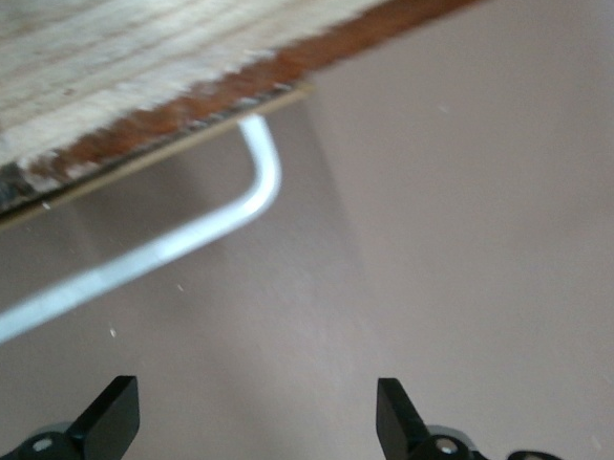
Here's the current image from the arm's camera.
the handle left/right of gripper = Left
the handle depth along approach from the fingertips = 10.6 cm
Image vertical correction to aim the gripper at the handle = Up
